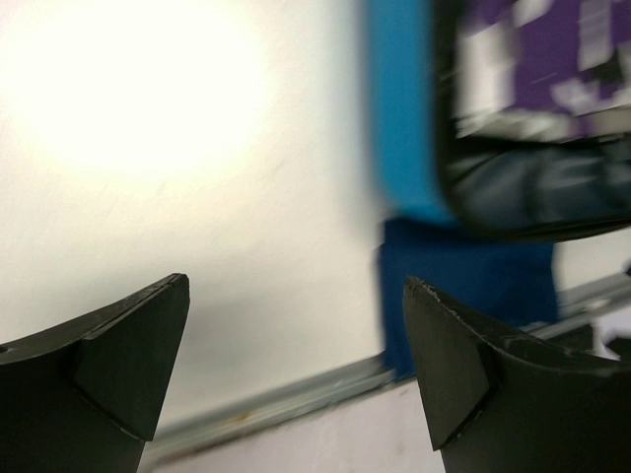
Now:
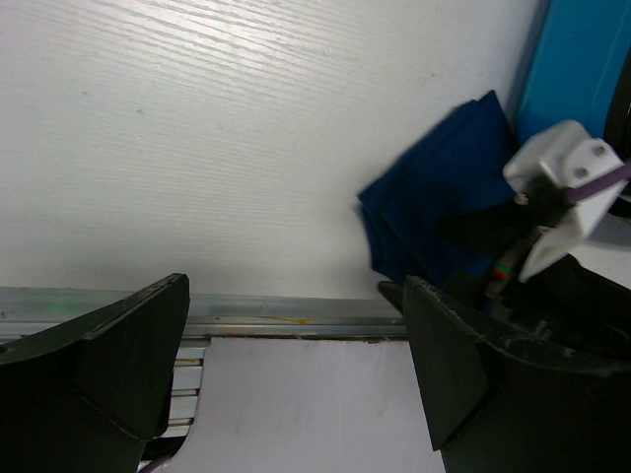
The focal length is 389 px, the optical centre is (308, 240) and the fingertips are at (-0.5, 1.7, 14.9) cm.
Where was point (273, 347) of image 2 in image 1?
[214, 456]
